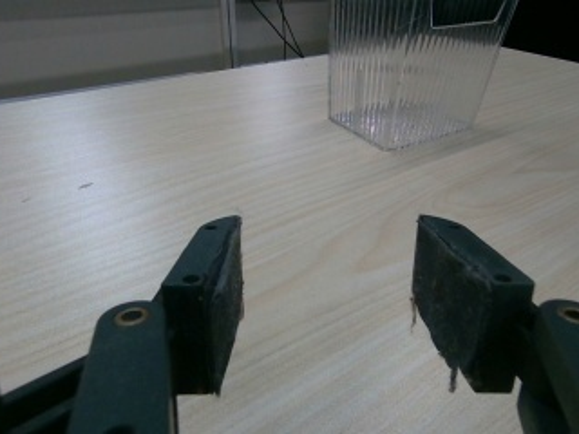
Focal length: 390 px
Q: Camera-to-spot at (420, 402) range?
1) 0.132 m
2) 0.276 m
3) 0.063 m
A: 1)
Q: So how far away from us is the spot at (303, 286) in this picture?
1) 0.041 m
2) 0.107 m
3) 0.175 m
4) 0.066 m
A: 3)
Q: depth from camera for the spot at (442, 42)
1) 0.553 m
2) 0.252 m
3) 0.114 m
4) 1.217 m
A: 2)
